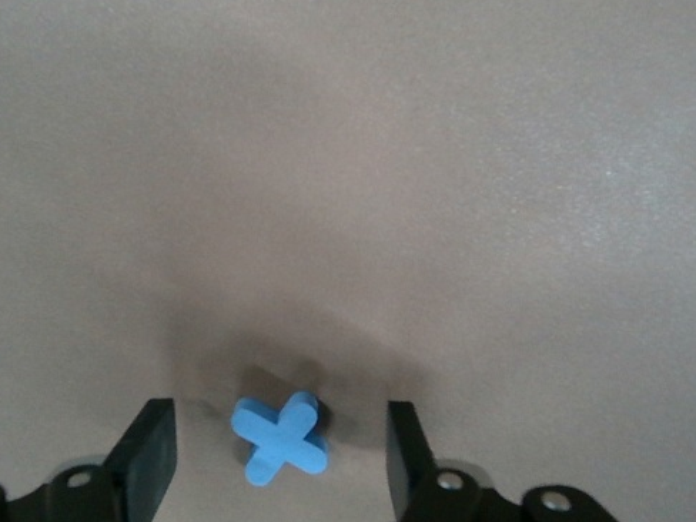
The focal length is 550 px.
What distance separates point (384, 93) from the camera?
0.463 feet

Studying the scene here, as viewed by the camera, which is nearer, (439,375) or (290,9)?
(290,9)

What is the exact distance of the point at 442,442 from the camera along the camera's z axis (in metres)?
0.164

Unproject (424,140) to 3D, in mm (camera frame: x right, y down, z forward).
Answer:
(20, -31, 144)

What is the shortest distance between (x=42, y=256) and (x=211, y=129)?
0.060 meters

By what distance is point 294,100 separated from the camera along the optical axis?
0.463ft

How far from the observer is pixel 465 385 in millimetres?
160

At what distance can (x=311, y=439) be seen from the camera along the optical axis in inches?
6.20

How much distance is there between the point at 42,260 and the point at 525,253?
0.133 meters

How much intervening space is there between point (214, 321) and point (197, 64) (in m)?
0.070

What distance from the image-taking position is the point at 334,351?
15.7cm

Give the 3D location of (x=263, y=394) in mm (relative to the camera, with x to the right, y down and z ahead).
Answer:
(-25, 38, 160)

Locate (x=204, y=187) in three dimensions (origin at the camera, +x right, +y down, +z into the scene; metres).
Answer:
(-0.039, -0.020, 0.146)

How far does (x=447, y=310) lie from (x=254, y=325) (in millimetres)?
54

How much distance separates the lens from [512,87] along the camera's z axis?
0.465 feet

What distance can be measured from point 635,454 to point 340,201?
4.43 inches

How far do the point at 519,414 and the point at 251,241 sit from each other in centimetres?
9.1

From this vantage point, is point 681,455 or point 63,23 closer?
point 63,23

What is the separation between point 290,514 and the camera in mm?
168

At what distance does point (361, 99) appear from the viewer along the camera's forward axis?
5.57 inches

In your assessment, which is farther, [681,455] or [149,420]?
[681,455]
